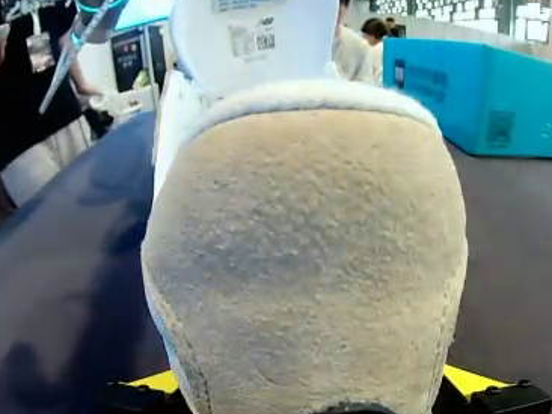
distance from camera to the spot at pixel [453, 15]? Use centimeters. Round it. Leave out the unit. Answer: 515
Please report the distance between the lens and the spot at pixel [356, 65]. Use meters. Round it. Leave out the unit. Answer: 1.49
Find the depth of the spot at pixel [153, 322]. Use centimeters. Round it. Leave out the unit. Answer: 16
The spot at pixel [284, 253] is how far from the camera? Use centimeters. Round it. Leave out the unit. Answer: 5
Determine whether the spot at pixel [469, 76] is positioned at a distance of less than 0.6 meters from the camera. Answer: Yes.
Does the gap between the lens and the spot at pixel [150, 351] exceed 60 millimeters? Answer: Yes.
